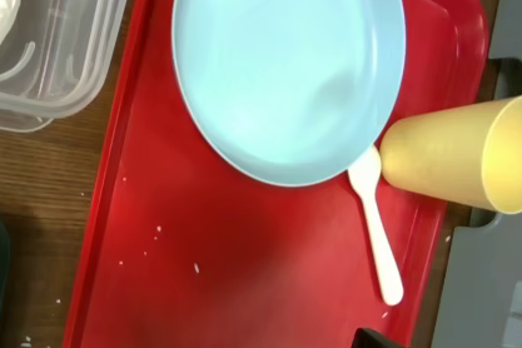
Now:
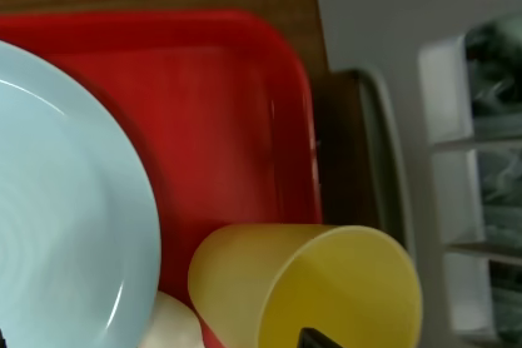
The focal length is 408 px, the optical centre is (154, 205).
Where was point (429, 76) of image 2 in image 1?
out of view
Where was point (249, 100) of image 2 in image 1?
[449, 50]
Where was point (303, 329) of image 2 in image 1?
on the gripper
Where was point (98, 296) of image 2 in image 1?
[338, 124]
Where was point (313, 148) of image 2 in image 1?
[481, 93]
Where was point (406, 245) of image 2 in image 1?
hidden
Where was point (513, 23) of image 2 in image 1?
out of view
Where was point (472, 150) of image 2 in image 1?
out of view
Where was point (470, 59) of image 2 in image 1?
out of view
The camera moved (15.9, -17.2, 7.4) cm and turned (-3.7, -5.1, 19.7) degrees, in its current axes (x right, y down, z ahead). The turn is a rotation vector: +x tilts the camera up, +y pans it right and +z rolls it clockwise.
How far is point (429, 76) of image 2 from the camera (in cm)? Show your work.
In image 1: out of view, so can't triangulate
Depth ≈ 19.1 cm
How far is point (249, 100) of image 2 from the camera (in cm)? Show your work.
In image 1: (449, 50)
Lens distortion: small
Corrected for the turn = (449, 50) rotated by (3.7, 5.1, -19.7) degrees = (436, -100)
Shift in y = -100 - 100 = -200 px
Pixels from centre = -100 - 205 = -305 px
Depth = (focal length · move down - pixels from centre · move ahead) / shift = (408 · (-17.2) - (-305) · 7.4) / (-200) = (-7017.6 - (-2257)) / (-200) = -4760.6 / (-200) = 23.8 cm
